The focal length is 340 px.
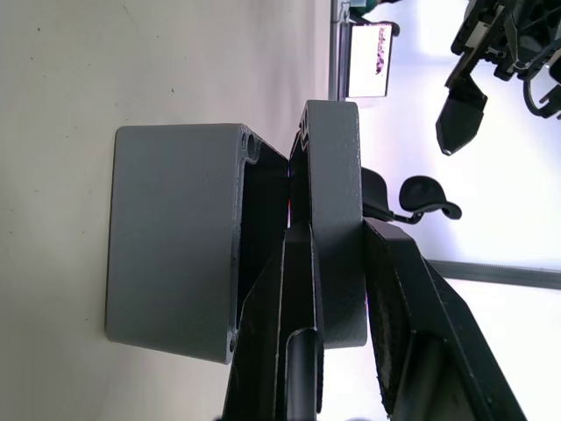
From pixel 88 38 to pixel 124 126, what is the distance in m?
0.028

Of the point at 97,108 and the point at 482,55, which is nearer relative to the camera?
the point at 97,108

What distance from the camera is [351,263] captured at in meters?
0.093

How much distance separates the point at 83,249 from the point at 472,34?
0.260 meters

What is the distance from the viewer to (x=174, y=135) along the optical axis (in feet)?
0.358

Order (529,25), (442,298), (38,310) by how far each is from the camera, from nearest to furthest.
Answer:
(442,298)
(38,310)
(529,25)

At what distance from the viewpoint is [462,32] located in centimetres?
23.2

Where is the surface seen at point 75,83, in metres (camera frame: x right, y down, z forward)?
(-0.060, -0.036, 0.099)

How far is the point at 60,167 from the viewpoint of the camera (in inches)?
3.72

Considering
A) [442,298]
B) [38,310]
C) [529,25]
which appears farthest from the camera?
[529,25]

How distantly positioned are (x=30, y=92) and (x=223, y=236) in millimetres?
62

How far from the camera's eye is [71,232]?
0.099 metres

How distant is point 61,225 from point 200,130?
4.8 centimetres

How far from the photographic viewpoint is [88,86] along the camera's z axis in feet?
0.340

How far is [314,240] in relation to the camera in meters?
0.094

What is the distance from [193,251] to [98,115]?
5.3 centimetres

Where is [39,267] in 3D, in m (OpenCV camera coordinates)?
(-0.063, 0.016, 0.089)

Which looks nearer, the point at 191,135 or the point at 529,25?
the point at 191,135

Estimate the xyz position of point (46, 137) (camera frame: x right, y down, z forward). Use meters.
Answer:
(-0.062, -0.019, 0.091)

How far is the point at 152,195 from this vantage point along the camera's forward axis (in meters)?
0.110

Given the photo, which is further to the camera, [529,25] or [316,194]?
[529,25]

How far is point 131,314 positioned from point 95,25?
9.2 cm

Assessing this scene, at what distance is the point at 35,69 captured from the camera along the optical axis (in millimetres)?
87
